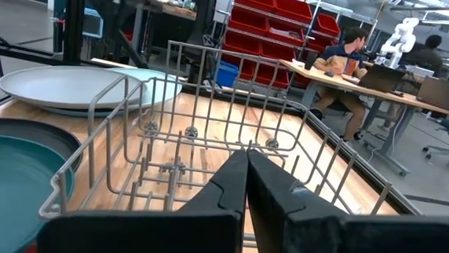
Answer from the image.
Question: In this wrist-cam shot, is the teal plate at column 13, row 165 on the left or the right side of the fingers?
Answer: left

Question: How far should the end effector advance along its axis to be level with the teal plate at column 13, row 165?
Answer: 5.3 inches

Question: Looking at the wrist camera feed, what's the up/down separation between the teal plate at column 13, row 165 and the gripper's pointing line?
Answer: 3.6 inches down

